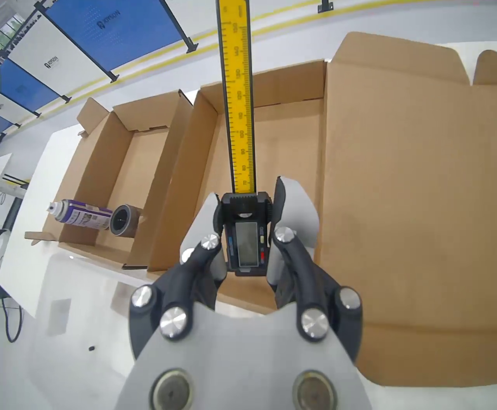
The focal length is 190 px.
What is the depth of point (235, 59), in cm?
9.2
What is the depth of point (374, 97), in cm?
21.8
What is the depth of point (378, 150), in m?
0.197
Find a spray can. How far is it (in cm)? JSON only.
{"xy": [68, 211], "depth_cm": 31.2}
